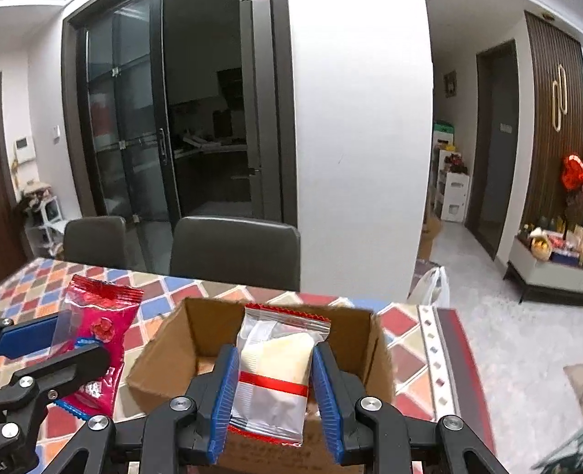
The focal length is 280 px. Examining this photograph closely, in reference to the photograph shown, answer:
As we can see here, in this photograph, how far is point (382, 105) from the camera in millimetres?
1059

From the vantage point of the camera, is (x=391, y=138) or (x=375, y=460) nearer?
(x=375, y=460)

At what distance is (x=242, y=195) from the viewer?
3469 mm

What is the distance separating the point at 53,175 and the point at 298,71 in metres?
1.886

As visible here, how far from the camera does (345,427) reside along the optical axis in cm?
6.1

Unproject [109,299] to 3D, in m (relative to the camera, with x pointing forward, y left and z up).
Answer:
(0.121, 0.094, -0.030)

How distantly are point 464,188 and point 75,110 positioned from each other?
3820 mm

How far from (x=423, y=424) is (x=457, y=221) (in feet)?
11.895

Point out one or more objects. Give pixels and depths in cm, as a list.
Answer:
- box (160, 362): 25.2 cm

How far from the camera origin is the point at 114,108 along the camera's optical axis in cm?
139.4

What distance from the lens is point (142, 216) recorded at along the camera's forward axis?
5.532 feet

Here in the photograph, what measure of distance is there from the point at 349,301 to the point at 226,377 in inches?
19.77

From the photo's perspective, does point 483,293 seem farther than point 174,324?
Yes

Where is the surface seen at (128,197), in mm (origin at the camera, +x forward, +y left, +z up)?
(1626, 1059, 293)

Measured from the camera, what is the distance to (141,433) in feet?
0.176

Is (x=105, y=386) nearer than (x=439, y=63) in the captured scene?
Yes

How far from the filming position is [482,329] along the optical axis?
1394 mm

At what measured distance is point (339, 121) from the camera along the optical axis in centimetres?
112.7
